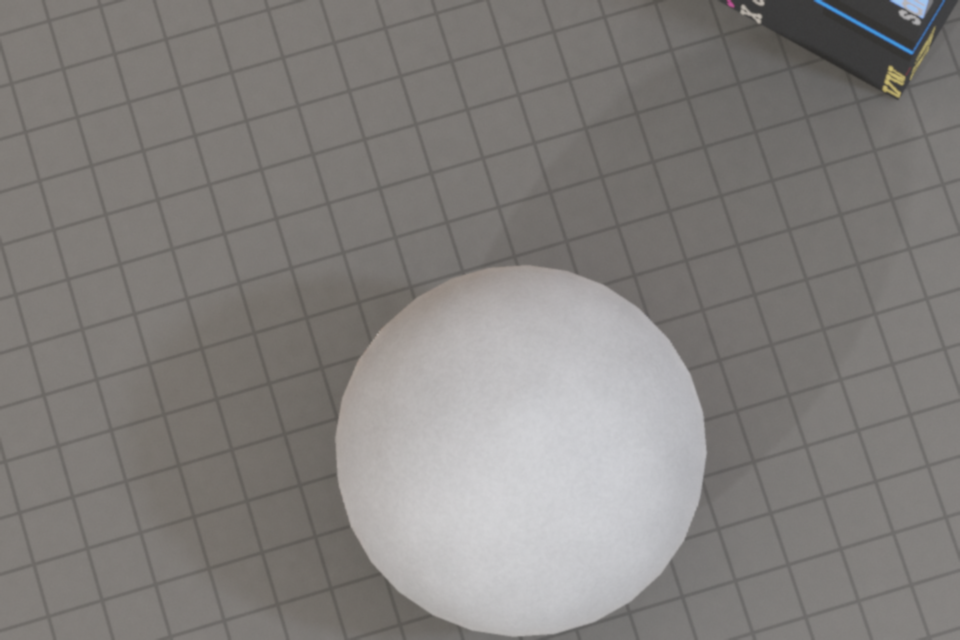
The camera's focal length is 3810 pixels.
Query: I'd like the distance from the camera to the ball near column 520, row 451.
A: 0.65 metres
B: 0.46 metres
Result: A
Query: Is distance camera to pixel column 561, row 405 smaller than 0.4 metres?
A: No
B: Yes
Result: A
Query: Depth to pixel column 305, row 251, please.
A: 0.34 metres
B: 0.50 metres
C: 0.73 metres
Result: C
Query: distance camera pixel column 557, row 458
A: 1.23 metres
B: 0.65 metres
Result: B
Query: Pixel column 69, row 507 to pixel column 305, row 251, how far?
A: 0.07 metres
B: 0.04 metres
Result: A
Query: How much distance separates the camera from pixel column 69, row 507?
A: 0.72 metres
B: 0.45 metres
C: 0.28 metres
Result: A
